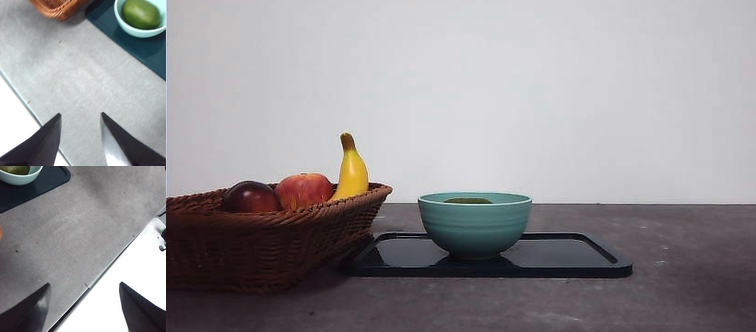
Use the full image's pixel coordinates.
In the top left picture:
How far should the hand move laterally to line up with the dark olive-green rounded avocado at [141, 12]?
right by 11.8 cm
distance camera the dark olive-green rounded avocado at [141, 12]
31.6 cm
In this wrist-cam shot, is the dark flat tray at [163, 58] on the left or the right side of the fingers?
right
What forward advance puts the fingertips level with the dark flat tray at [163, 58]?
21.7 cm
